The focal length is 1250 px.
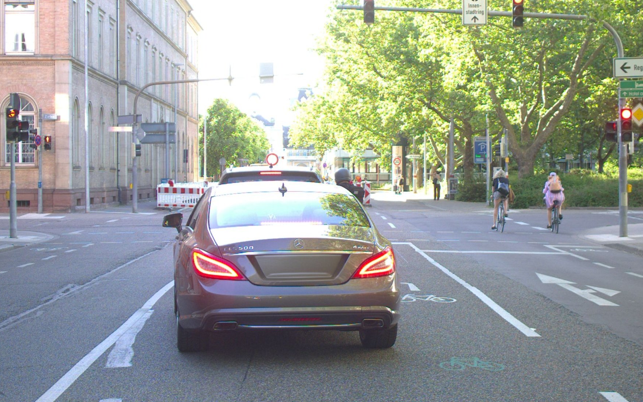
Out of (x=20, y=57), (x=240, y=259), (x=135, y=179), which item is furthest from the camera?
(x=135, y=179)

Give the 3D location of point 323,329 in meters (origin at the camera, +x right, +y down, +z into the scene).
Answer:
(0.02, 0.98, 9.63)

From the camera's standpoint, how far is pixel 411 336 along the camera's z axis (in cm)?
1170

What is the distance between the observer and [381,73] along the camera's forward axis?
7691cm

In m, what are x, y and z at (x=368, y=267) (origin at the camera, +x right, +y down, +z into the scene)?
(0.36, 0.51, 9.77)

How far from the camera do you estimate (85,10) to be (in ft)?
166

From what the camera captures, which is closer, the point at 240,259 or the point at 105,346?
the point at 240,259

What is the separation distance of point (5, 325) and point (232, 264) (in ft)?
14.0

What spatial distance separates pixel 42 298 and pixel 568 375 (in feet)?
26.8

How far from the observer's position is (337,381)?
928 centimetres

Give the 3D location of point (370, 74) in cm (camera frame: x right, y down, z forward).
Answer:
(299, -769, 7684)

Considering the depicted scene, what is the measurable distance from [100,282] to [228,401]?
1003cm

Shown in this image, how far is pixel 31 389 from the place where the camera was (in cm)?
900

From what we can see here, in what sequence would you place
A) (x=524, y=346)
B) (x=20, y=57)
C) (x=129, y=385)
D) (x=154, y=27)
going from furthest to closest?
(x=154, y=27)
(x=20, y=57)
(x=524, y=346)
(x=129, y=385)

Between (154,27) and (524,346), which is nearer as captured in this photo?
(524,346)

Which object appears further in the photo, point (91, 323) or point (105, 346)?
point (91, 323)

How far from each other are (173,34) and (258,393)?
68.6 m

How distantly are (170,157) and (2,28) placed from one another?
85.6ft

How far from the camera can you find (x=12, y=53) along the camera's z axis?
48210 millimetres

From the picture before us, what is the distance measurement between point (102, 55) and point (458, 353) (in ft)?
148

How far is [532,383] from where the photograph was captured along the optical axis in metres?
9.26

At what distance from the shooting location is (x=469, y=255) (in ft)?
78.4

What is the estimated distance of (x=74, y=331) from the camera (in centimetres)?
1234
